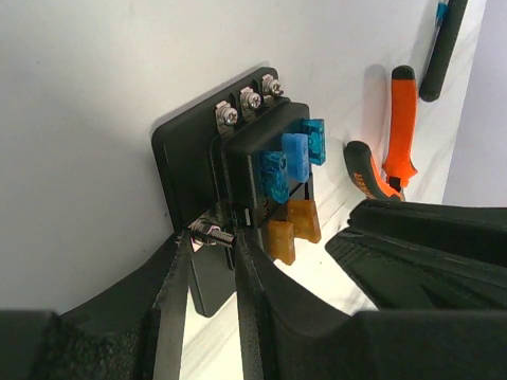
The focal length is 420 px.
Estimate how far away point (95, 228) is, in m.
0.120
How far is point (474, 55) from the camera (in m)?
0.576
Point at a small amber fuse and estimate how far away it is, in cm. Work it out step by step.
Pixel: (302, 211)
Opposite edges: (299, 200), (306, 239)
Span in the image = √((306 - 299)² + (239 - 200)²) = 40 px
True span ≈ 1.6 cm
Distance from the camera = focal length × true span / span in the image = 420 × 1.6 / 40 = 16.8 cm
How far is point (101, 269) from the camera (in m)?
0.125
